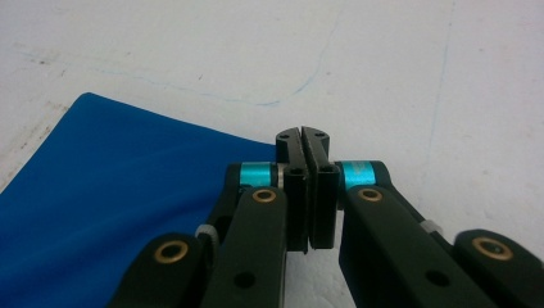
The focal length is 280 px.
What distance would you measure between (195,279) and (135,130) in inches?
5.46

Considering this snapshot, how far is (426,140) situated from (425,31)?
8.4cm

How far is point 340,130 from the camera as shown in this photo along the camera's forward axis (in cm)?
15.2

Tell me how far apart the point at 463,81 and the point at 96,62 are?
0.259m

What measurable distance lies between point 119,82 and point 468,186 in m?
0.226

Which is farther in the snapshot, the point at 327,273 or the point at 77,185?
the point at 77,185

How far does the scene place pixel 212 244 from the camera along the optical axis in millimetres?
68

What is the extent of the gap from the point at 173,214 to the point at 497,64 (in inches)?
7.66

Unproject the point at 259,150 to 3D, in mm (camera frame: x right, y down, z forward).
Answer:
(-6, -2, 151)

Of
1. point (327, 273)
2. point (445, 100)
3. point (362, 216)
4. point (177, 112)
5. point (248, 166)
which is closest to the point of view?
point (362, 216)

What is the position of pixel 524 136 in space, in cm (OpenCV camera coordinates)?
(12.1, -0.8, 13.3)

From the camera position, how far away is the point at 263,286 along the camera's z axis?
47 mm

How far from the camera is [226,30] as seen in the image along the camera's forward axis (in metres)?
0.214

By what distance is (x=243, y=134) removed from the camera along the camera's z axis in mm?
162

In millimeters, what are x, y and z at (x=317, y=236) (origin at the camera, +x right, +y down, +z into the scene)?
(15, 27, 90)

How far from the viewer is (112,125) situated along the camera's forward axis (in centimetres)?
17.4

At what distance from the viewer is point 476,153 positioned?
13.3 centimetres

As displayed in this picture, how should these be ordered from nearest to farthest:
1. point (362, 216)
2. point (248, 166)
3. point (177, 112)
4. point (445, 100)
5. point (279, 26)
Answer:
point (362, 216)
point (248, 166)
point (445, 100)
point (177, 112)
point (279, 26)

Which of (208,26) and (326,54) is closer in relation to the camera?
(326,54)

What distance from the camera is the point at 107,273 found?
0.130m

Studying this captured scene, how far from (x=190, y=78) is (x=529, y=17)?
0.711 feet

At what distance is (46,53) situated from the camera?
242 millimetres

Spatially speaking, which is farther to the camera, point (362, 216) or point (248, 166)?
point (248, 166)
